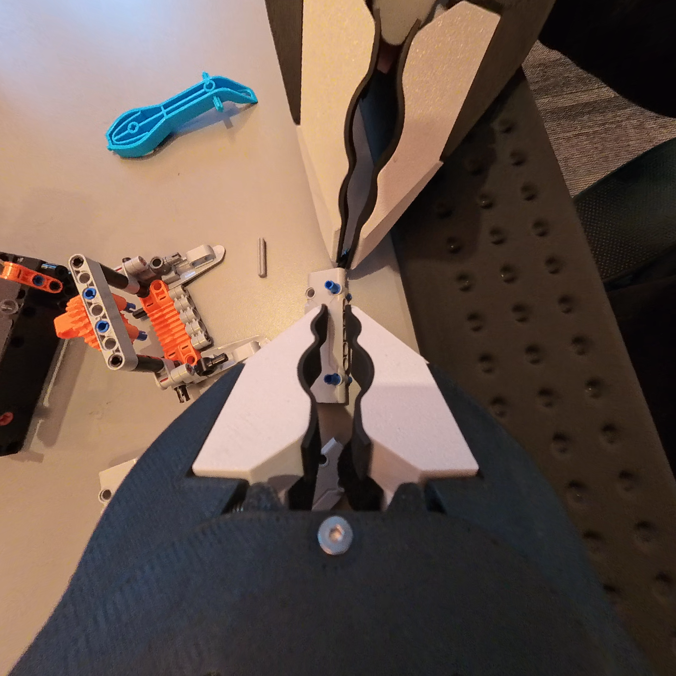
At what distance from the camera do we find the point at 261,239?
169 mm

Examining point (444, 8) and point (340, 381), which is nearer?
point (444, 8)

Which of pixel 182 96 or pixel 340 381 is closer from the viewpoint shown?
pixel 340 381

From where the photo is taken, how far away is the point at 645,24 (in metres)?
0.164

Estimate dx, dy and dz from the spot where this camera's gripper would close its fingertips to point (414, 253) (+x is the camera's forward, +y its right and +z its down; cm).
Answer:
(0.4, 4.2, -3.1)

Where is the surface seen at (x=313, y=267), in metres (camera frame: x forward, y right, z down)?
(0.171, -0.015, -0.042)

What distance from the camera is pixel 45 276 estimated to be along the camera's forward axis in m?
0.146

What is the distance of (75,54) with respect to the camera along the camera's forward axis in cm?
19.8

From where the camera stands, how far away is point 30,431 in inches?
6.26

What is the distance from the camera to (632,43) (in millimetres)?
175

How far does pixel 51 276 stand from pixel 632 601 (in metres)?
0.317

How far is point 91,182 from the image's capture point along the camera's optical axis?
7.18 inches

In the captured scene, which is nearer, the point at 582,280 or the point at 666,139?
the point at 582,280

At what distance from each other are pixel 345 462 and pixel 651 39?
306 mm

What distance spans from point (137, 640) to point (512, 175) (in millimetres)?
215

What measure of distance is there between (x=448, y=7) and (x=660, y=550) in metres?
0.232

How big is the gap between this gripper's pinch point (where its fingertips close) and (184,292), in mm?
90

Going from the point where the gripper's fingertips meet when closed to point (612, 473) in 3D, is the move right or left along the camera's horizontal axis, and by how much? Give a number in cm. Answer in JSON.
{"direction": "right", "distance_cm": 12.7}

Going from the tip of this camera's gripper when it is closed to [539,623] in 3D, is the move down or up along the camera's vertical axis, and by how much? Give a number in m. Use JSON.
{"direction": "down", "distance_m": 0.056}

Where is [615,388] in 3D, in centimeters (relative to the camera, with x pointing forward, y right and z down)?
(13.8, 13.5, 2.4)

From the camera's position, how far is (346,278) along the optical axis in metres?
0.169

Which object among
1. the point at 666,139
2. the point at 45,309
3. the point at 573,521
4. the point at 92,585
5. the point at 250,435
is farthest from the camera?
the point at 666,139

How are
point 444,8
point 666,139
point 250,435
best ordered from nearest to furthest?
point 250,435 < point 444,8 < point 666,139

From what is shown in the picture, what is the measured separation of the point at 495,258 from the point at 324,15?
123mm

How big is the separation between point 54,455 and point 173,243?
0.136m

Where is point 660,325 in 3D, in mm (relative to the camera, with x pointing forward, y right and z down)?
(181, 206, -8)

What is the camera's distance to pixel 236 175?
18.2 cm
